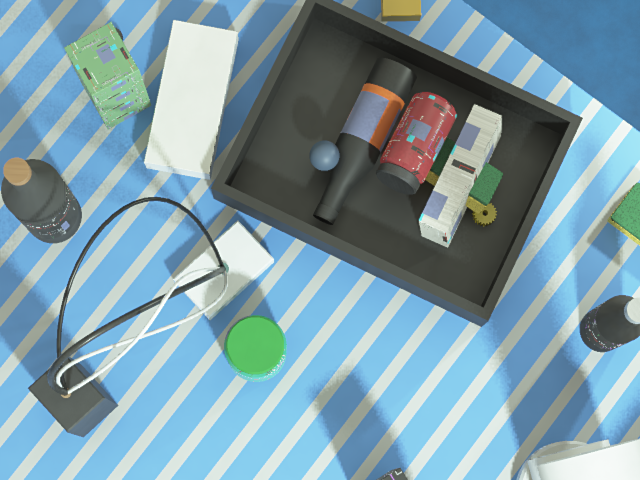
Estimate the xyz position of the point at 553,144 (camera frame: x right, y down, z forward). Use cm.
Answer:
(31.9, -13.0, 216.8)

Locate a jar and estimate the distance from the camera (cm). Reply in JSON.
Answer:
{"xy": [255, 348], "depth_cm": 201.3}

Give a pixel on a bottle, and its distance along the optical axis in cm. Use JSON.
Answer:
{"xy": [611, 324], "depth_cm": 197.1}

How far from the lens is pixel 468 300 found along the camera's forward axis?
2058 millimetres

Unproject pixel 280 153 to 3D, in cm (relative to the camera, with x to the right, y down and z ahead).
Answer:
(-5.4, -11.7, 215.8)

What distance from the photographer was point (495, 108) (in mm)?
2174

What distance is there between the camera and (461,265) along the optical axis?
2.138 m

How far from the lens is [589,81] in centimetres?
299.1

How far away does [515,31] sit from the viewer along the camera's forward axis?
3003 mm

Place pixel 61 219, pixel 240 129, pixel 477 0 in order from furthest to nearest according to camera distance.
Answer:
pixel 477 0 > pixel 240 129 > pixel 61 219

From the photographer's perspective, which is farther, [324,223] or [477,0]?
[477,0]

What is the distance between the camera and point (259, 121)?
2.131 metres

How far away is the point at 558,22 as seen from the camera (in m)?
3.008

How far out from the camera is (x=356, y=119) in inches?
83.13

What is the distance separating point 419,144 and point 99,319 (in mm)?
486

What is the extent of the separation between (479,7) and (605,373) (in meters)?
1.085

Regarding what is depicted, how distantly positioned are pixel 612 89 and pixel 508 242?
3.083 ft

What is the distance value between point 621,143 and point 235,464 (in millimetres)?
681

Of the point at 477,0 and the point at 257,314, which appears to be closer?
the point at 257,314
